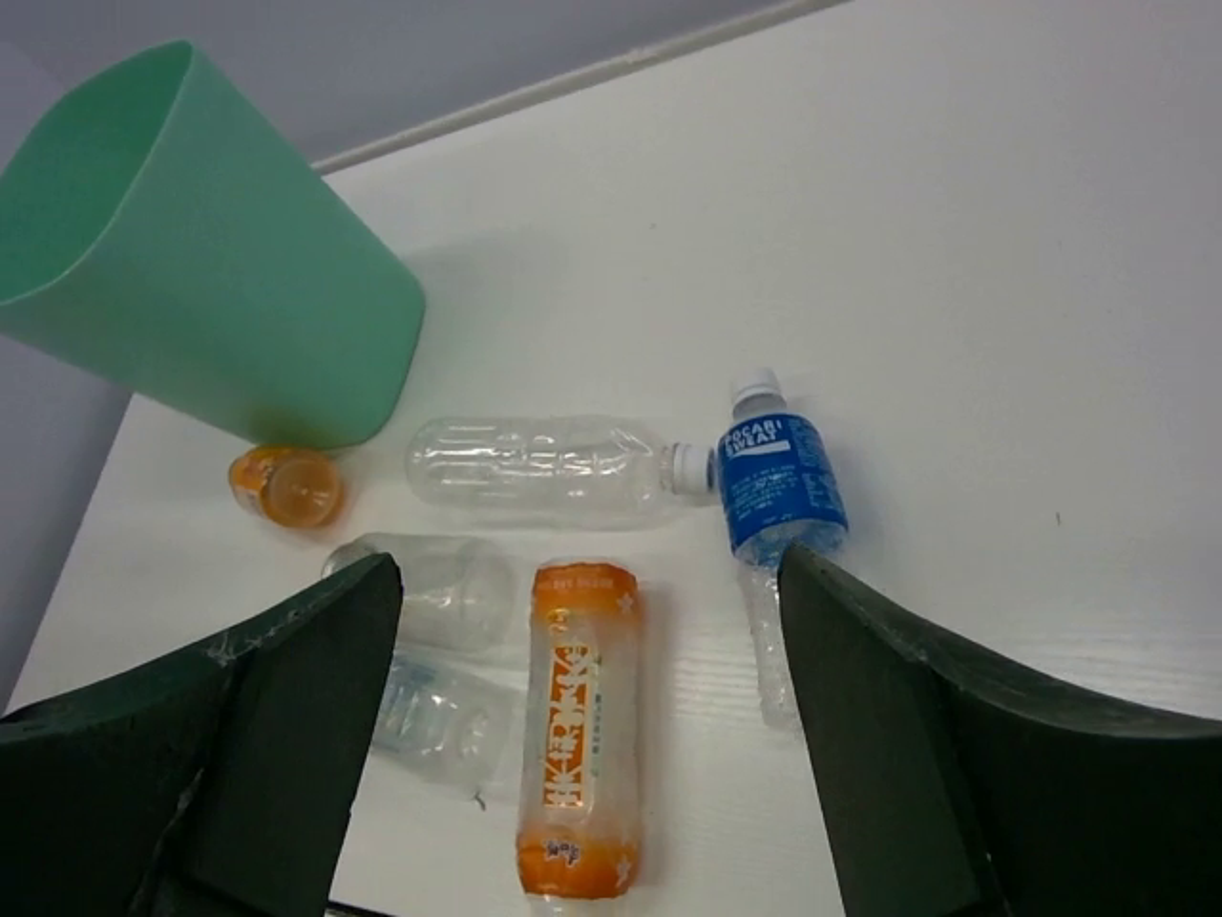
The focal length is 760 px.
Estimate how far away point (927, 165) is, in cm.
50.7
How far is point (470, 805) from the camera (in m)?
0.470
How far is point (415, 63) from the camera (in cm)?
76.7
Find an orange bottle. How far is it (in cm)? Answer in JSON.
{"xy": [579, 820], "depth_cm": 38.1}
